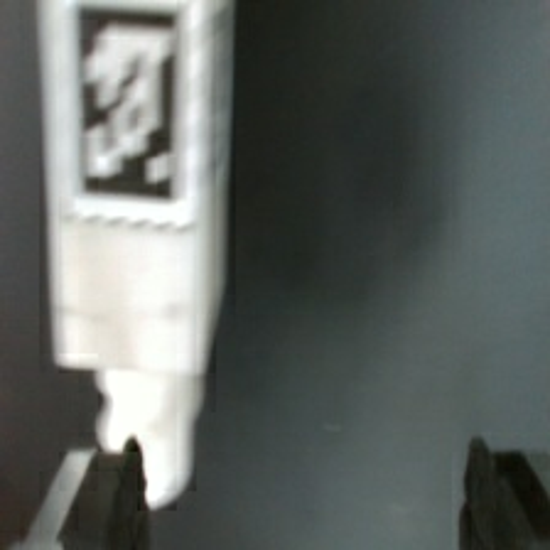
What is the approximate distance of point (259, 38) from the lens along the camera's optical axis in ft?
0.362

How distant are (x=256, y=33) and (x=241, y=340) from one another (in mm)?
55

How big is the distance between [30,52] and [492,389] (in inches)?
6.12

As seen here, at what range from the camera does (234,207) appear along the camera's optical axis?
120 mm

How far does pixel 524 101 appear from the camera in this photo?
0.114 m

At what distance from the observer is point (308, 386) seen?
0.435 ft

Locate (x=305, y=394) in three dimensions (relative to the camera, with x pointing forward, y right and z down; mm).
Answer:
(133, 9, 24)

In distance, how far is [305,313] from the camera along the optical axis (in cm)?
12.7

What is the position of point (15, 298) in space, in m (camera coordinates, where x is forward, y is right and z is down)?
(0.122, -0.083, 0.005)

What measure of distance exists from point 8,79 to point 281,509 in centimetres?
11.5

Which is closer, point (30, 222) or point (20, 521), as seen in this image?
point (30, 222)

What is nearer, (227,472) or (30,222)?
(30,222)

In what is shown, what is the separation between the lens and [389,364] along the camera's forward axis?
131 mm

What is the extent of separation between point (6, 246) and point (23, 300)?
0.011m

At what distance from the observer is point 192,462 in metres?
0.138

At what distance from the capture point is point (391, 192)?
0.119 metres

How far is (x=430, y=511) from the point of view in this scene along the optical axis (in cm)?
14.2

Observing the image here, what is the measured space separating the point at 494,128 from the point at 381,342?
0.049 m

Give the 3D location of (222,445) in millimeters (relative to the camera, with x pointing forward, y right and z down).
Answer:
(137, -20, 35)

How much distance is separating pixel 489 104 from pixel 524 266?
0.107 feet
